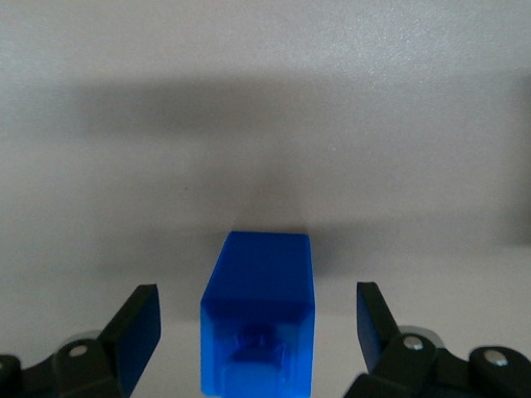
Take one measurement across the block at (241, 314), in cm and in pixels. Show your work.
Actual size ~ 4.4 cm
Opposite edges: (200, 314), (314, 314)
Size in pixels = 314 - 200 = 114 px
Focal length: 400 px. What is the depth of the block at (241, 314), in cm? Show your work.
Distance = focal length * actual size / size in pixels = 400 * 4.4 / 114 = 15.4 cm
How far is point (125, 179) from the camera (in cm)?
22.1
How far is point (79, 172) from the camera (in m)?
0.221
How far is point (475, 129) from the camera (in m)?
0.212
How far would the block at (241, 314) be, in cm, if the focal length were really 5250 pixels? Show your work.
Distance = focal length * actual size / size in pixels = 5250 * 4.4 / 114 = 202.6 cm
